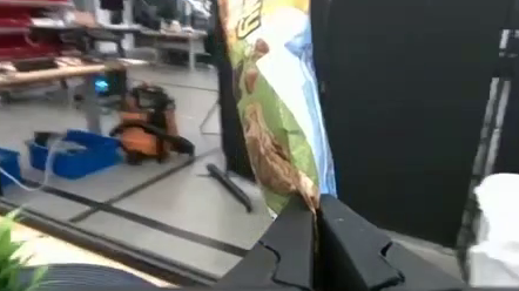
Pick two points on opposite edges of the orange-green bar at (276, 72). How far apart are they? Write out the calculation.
True size ≈ 2.5 cm
Opposite edges: (233, 77), (313, 68)
Size in pixels = sqrt((313 - 233)^2 + (77 - 68)^2) = 81 px
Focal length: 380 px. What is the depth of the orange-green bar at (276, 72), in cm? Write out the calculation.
Distance from the camera = focal length * true size / size in pixels = 380 * 2.5 / 81 = 11.7 cm
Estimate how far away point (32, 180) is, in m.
2.51
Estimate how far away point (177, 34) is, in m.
5.42
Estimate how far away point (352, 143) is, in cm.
215.5
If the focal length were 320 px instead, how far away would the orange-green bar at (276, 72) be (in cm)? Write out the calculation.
Distance from the camera = focal length * true size / size in pixels = 320 * 2.5 / 81 = 9.9 cm
